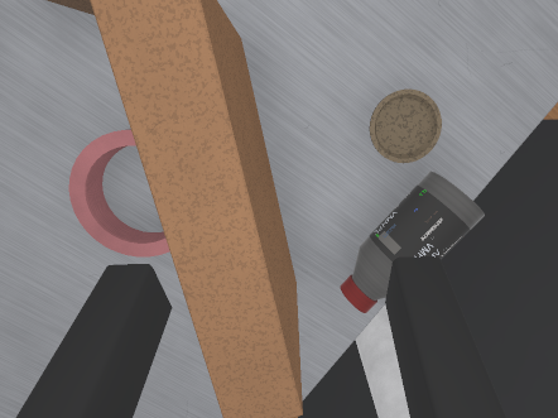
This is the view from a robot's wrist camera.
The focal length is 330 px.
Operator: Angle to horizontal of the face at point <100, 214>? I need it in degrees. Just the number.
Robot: 89
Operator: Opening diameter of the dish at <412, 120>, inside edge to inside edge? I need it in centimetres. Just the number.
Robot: 5
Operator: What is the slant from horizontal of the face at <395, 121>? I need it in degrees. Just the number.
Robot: 0
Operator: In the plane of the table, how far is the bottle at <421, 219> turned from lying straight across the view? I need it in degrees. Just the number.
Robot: 50
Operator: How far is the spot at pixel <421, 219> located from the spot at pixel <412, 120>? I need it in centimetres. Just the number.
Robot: 8
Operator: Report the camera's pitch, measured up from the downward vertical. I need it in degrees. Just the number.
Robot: 17
